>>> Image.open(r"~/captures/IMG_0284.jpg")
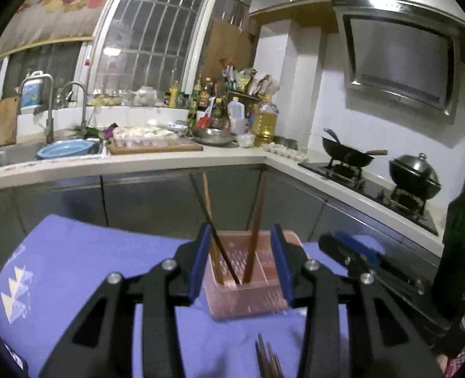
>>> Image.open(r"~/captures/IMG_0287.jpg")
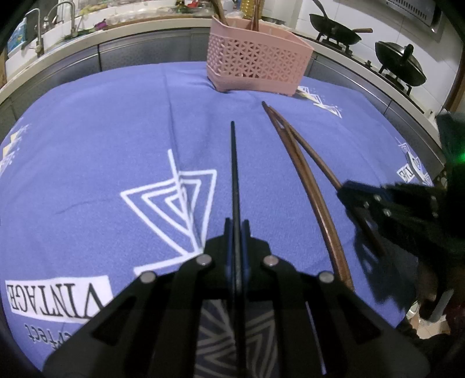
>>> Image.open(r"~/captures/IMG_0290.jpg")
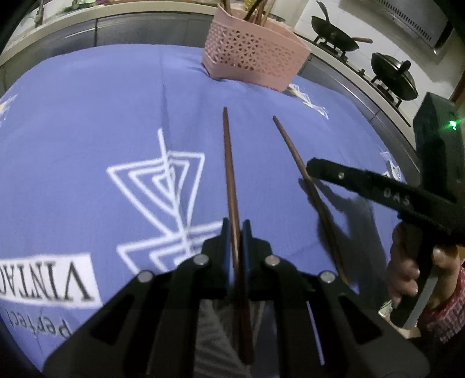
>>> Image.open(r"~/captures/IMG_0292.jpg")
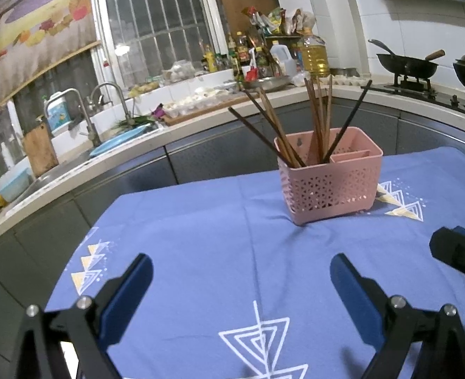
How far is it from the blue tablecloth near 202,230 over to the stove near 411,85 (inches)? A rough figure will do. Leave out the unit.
41
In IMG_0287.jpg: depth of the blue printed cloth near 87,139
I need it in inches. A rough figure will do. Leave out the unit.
6
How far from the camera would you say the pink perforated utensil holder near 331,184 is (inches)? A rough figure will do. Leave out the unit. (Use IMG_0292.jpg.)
12
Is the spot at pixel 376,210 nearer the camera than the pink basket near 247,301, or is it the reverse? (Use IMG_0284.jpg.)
pink basket near 247,301
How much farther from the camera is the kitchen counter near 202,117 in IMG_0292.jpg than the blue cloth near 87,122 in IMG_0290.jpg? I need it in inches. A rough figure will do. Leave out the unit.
24
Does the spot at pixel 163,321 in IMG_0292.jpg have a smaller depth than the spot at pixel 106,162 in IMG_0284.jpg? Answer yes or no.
Yes.
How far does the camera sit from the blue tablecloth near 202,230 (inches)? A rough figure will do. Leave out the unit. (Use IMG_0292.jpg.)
15
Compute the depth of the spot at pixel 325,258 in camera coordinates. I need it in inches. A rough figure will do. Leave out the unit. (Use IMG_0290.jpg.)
6
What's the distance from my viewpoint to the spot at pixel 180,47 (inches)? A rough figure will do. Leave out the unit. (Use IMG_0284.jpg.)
43
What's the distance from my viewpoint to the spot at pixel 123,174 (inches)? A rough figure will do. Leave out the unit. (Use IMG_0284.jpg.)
22
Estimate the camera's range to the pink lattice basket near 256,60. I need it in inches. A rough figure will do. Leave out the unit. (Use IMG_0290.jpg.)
9
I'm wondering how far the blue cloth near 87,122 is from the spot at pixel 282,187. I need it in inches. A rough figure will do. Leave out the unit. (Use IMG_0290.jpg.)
8
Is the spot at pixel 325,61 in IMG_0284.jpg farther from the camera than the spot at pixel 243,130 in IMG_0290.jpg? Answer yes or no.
Yes.
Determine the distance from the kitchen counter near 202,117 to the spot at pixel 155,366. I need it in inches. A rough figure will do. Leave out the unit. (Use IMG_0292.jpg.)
28
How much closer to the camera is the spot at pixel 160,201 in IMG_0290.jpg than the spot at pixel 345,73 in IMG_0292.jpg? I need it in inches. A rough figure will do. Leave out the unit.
35
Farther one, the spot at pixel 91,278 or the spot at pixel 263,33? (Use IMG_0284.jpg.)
spot at pixel 263,33
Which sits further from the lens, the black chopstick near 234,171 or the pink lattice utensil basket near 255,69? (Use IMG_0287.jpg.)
pink lattice utensil basket
